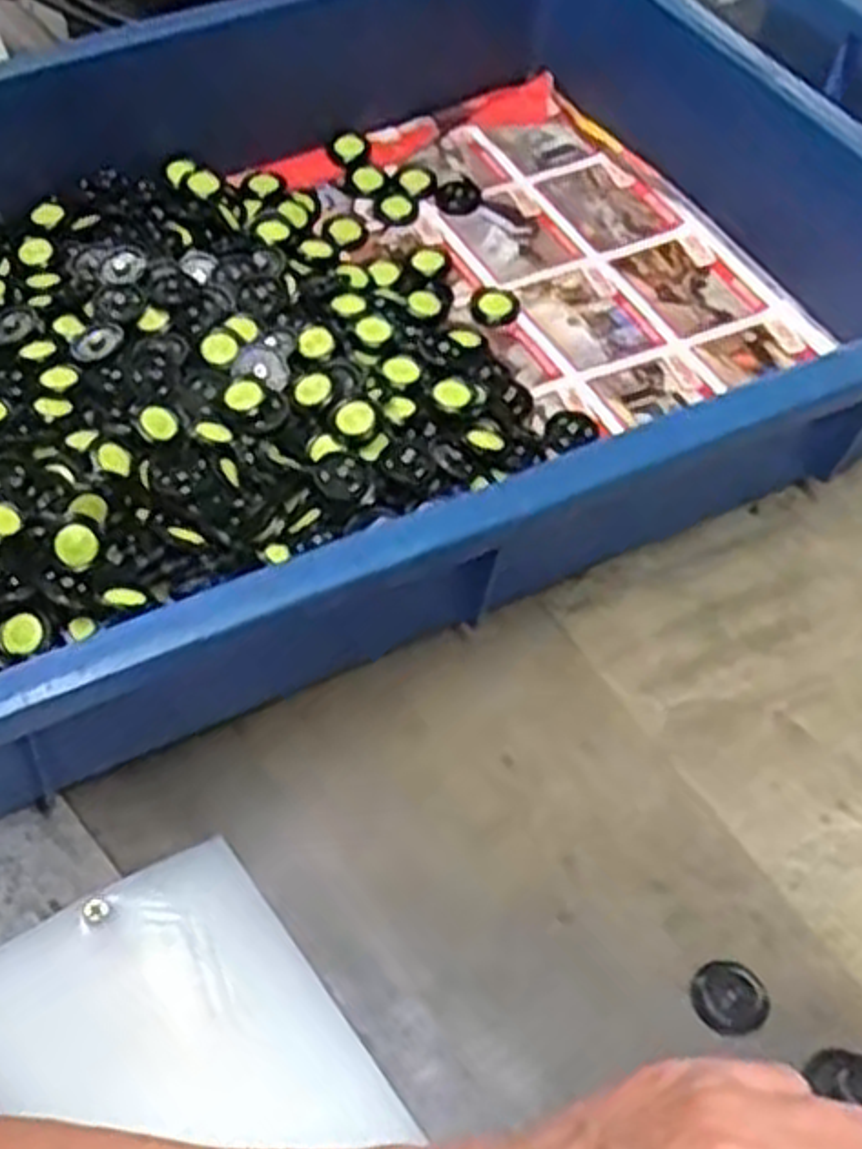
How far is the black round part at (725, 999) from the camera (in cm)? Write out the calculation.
Endpoints: (689, 999), (769, 999)
Real size: about 2.2 cm
Size in the image = 769 - 689 = 80 px
Focal length: about 1250 px
Distance = focal length * real size / size in the image = 1250 * 2.2 / 80 = 34.4 cm
